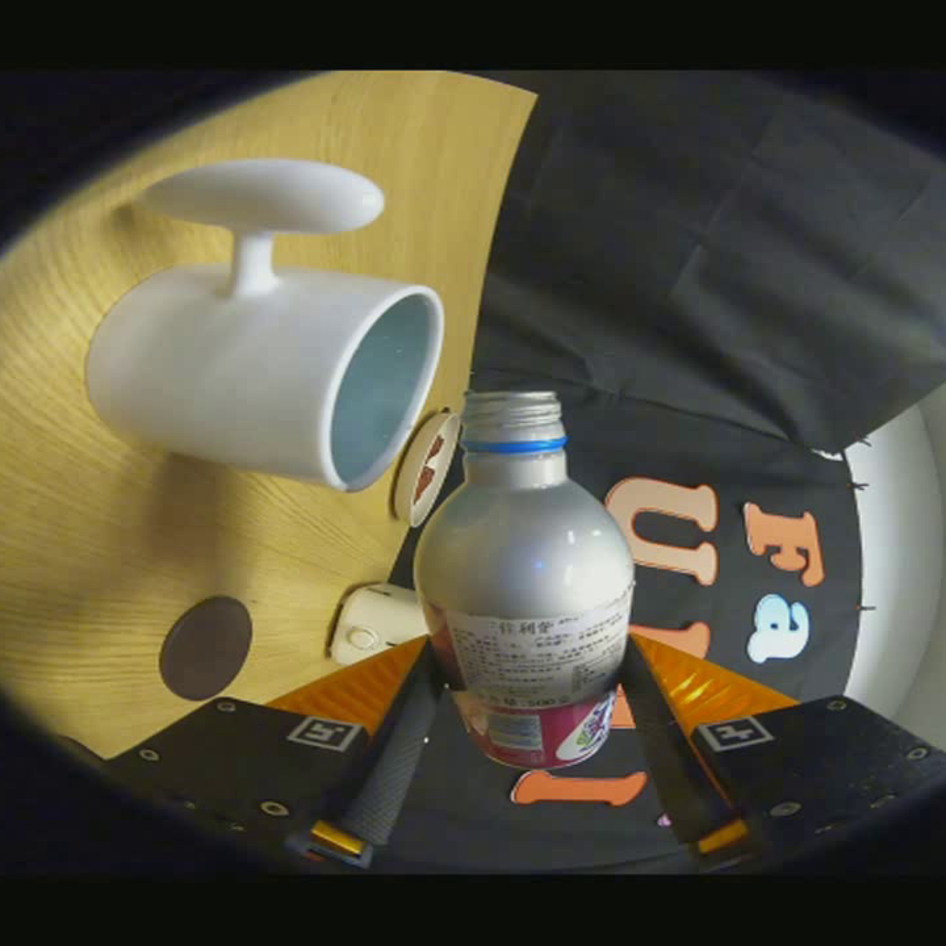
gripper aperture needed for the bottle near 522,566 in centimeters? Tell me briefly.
The bottle near 522,566: about 5.9 cm.

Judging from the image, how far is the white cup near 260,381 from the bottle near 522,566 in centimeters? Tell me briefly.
About 7.6 cm.

